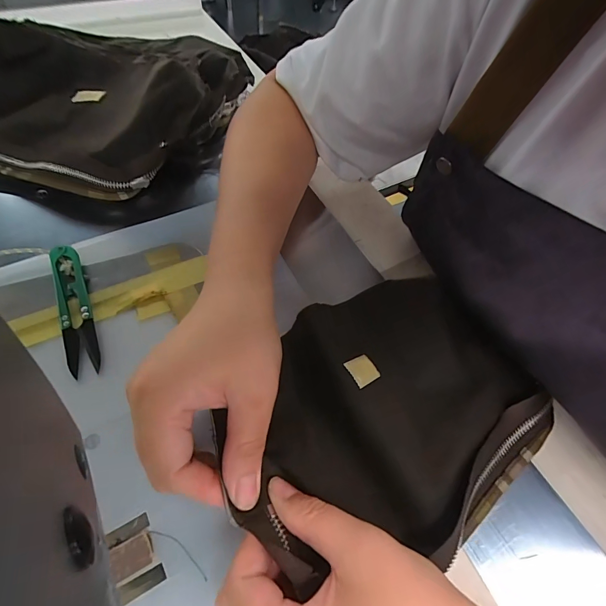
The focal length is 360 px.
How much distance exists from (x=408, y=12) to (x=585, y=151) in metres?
0.13

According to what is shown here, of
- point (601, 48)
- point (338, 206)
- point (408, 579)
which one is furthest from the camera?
point (338, 206)

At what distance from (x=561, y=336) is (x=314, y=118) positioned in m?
0.23

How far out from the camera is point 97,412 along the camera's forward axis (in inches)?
9.01

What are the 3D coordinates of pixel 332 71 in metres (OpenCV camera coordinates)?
(0.021, -0.166, 0.262)

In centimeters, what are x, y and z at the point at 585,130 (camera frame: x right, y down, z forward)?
(14.5, -8.8, 18.7)

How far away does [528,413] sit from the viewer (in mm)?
241

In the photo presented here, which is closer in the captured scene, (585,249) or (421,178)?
(585,249)

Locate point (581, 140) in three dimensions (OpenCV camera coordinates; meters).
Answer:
(0.145, -0.084, 0.190)

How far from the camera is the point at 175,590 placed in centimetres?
18.6

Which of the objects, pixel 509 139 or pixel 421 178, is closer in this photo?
pixel 509 139

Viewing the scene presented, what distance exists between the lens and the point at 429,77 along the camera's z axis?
241mm

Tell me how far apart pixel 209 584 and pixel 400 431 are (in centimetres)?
13.1

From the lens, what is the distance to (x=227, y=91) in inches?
14.76

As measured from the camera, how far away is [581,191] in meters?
0.20

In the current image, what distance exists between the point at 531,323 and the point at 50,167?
0.38 m

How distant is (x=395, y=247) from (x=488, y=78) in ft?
0.51

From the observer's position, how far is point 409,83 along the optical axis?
24.8 centimetres

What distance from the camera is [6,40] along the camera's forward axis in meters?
0.35

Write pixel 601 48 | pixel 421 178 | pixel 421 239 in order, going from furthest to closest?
pixel 421 239
pixel 421 178
pixel 601 48

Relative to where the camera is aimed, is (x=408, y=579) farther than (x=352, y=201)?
No

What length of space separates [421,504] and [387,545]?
0.158 ft

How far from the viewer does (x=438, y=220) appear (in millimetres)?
256
